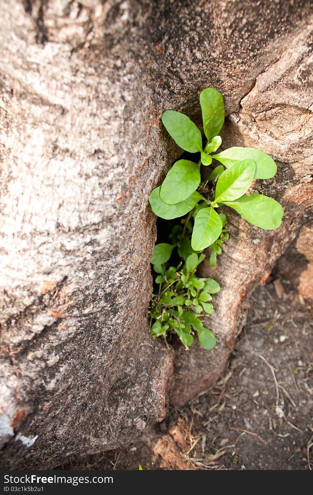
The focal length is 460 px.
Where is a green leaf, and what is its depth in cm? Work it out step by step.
Location: (249, 154)
Edge pixels: (213, 155), (276, 168)
Apparent size = √((276 - 213)² + (168 - 155)²) = 64 px
Real size ≈ 6.0 cm
Depth = focal length · real size / apparent size = 460 · 6.0 / 64 = 43.1 cm
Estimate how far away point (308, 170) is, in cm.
46.1
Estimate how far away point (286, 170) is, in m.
0.464
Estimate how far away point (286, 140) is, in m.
0.438
